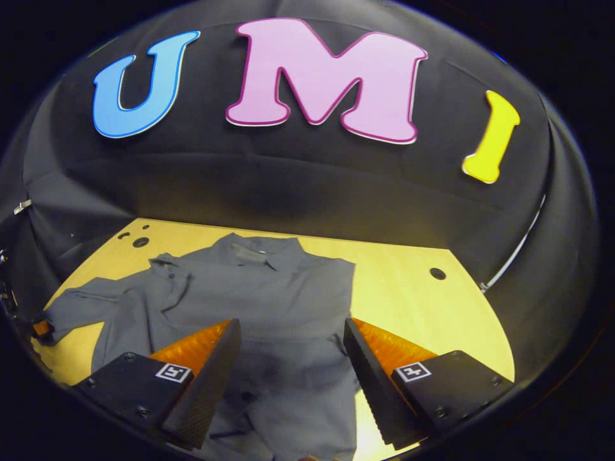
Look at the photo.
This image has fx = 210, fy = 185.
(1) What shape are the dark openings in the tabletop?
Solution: Small and round
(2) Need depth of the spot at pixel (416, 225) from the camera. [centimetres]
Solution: 52.8 centimetres.
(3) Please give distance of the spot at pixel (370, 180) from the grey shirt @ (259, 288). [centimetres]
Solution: 34.4 centimetres.
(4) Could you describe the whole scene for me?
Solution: A grey collared shirt is spread out on a light wooden tabletop, with a black and orange gripper reaching in from the bottom of the view. Behind the table hangs a dark covering with big colourful letters on it. The wide-angle lens makes everything look curved, and the corners are black.
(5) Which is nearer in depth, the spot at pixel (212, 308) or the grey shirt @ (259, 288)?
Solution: The spot at pixel (212, 308).
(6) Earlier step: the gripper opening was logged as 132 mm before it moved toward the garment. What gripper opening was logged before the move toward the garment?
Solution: The logged gripper opening was 132 mm.
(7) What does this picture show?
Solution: It shows a gripper's view of a grey shirt lying on a light wooden table in front of a black backdrop with large colourful letters.
